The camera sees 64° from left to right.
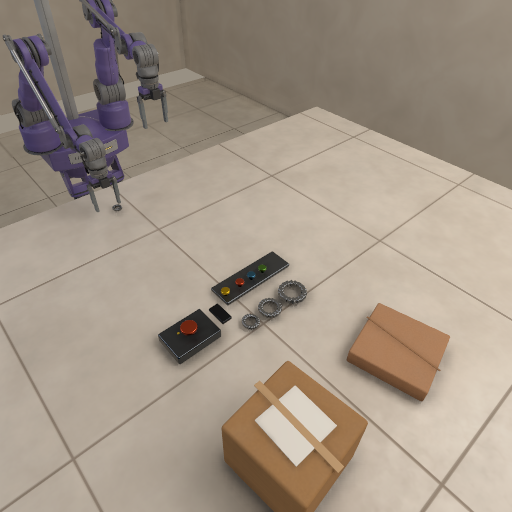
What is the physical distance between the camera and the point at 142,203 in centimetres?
168.6

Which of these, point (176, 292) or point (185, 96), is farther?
point (185, 96)

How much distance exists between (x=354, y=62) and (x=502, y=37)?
111.7 cm

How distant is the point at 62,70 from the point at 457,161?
2.672 m

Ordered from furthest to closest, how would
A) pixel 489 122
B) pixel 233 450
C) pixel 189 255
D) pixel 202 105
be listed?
pixel 202 105 → pixel 489 122 → pixel 189 255 → pixel 233 450

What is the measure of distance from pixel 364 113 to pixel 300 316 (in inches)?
106.88

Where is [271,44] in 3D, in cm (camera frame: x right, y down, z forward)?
(14.9, -203.1, 389.1)

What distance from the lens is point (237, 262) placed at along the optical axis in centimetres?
143.8

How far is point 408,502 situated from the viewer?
89.1 cm

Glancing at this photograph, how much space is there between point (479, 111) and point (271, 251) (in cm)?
217.0

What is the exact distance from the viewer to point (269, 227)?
1.586 meters

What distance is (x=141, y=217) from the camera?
1.617 m

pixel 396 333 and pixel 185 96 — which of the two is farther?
pixel 185 96

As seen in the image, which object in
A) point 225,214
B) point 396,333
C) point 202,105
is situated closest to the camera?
point 396,333

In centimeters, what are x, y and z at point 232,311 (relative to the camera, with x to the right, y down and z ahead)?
(-7.4, 17.5, 127.5)

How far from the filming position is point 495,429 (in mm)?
1014

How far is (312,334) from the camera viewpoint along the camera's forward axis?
3.989 feet

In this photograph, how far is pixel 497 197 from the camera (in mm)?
1768

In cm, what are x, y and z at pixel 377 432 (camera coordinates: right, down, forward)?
(30.1, 43.7, 100.3)

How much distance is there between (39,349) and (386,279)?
1.108m

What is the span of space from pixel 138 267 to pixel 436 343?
978mm

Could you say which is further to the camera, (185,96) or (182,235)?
(185,96)

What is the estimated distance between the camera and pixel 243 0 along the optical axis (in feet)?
12.826
